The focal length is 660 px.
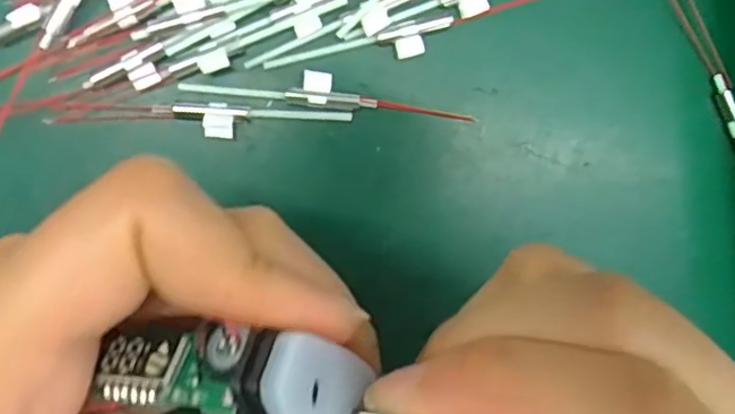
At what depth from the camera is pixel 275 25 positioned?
199mm

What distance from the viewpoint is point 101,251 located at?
3.87 inches

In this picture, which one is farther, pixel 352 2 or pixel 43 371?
pixel 352 2

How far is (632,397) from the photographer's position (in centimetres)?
9.2

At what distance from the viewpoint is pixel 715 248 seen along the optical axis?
0.230 metres

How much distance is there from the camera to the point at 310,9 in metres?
0.199

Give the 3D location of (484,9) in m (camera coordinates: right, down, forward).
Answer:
(0.037, -0.062, 0.206)

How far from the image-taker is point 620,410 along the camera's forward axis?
9.1 cm

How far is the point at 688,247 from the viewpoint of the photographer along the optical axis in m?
0.239

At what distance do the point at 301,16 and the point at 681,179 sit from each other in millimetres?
150

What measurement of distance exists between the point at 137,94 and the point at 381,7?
0.078 meters

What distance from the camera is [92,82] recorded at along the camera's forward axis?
19.5 cm

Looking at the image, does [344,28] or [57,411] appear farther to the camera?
[344,28]

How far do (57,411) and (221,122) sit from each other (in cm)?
10.9

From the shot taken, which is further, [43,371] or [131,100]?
[131,100]

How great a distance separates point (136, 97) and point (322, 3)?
0.063 m

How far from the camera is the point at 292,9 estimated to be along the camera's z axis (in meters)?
0.198

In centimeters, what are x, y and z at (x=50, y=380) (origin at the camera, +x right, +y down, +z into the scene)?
(-4.9, 2.7, 10.2)

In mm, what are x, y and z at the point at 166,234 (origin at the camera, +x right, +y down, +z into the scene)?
(-31, 4, 101)
